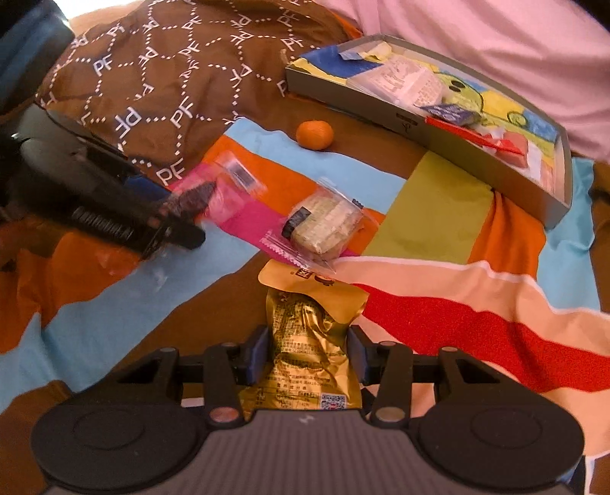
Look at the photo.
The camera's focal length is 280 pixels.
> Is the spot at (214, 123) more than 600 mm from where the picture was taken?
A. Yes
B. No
B
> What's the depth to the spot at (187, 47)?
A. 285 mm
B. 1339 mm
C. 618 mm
A
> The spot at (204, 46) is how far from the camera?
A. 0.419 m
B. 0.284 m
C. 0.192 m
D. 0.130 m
B
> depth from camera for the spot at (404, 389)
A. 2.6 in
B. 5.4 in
A
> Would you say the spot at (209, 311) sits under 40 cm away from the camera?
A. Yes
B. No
A
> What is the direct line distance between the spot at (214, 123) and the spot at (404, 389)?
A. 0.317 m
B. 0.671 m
A
